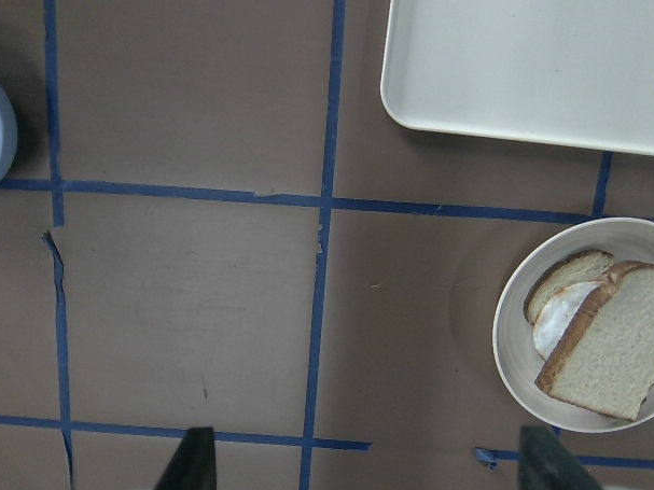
quick check: the plate @ 512,323 left or right of the tool tip
Answer: Confirmed: right.
What advance is still needed to bring the fingertips level with the plate @ 512,323? Roughly is fine.
Answer: About 293 millimetres, forward only.
